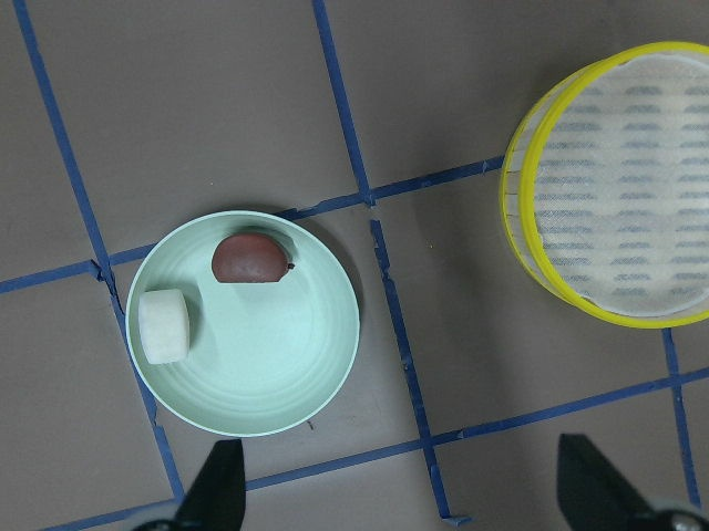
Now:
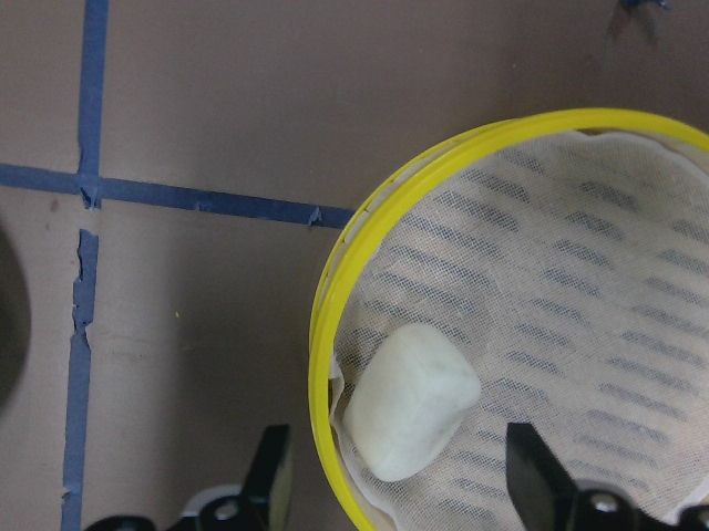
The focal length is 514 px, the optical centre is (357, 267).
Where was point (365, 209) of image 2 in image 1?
[513, 150]
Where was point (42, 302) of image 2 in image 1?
[362, 264]
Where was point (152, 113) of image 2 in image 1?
[385, 146]
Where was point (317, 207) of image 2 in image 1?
[484, 161]
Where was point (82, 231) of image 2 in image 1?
[371, 221]
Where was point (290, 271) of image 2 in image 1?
[482, 200]
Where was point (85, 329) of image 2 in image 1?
[387, 270]
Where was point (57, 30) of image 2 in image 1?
[327, 124]
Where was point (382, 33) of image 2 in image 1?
[487, 56]
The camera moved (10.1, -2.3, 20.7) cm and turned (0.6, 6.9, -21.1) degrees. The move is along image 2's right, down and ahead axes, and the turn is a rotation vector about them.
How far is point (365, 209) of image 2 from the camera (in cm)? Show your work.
Match in image 1: (513, 150)
Lens distortion: small
Without the rotation = (513, 150) rotated by (-0.6, -6.9, 21.1) degrees = (478, 210)
Disparity in x = 478 - 365 = 113 px
Pixels from centre = 478 - 357 = 121 px
Depth = (focal length * move right - pixels from centre * move ahead) / disparity = (514 * 10.1 - 121 * 20.7) / 113 = (5191.4 - 2504.7) / 113 = 2686.7 / 113 = 23.8 cm
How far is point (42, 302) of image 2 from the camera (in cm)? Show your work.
Match in image 1: (362, 264)
Lens distortion: small
Without the rotation = (362, 264) rotated by (-0.6, -6.9, 21.1) degrees = (301, 260)
Disparity in x = 301 - 42 = 259 px
Pixels from centre = 301 - 357 = -56 px
Depth = (focal length * move right - pixels from centre * move ahead) / disparity = (514 * 10.1 - (-56) * 20.7) / 259 = (5191.4 - (-1159.2)) / 259 = 6350.6 / 259 = 24.5 cm
